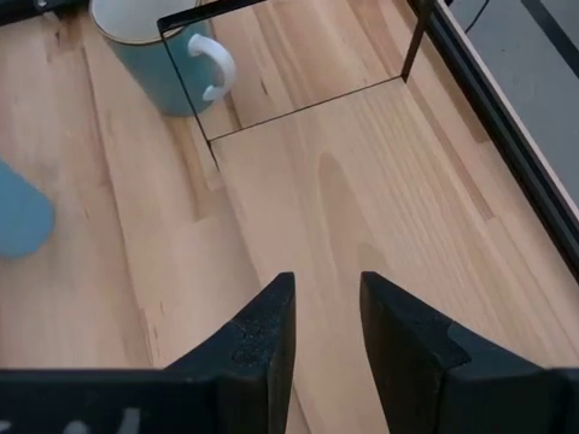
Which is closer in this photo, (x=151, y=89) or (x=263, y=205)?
(x=263, y=205)

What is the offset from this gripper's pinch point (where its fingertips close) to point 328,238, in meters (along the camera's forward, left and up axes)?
(0.223, -0.021, 0.001)

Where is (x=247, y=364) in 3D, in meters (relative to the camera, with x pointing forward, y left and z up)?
(0.060, 0.006, -0.023)

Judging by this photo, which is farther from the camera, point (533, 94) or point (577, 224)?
point (533, 94)

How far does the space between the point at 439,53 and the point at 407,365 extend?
460mm

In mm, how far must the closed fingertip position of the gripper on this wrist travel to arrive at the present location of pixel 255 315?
35

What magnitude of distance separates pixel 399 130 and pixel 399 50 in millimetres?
147

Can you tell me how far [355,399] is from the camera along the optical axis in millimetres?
287

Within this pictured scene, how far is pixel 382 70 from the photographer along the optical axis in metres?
0.445

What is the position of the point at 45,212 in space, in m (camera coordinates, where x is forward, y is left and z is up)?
(0.382, 0.236, 0.004)

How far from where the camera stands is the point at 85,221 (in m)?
0.396

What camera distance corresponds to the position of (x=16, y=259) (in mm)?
385

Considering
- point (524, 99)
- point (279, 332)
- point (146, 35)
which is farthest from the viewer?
point (524, 99)

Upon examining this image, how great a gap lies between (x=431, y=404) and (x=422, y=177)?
1.001ft

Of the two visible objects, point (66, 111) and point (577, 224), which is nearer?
point (577, 224)

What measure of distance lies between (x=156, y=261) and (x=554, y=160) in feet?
4.544

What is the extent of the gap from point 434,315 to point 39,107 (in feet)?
1.653

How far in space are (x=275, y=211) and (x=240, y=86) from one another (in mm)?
181

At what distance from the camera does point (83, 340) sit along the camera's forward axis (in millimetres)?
355

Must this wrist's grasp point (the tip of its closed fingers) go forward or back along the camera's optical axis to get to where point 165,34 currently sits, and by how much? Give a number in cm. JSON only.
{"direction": "forward", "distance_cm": 14.2}

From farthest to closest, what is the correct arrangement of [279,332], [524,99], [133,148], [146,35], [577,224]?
1. [524,99]
2. [133,148]
3. [577,224]
4. [146,35]
5. [279,332]

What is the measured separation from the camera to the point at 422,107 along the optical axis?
426mm

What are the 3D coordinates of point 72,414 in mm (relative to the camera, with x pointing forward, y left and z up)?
(37, 20, -19)

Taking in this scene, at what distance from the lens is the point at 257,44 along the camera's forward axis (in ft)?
1.529

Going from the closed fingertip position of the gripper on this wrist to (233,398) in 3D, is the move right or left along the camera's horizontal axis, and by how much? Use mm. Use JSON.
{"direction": "left", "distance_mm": 18}

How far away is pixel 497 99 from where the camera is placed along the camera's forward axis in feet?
1.328

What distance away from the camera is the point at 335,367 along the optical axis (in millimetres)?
296
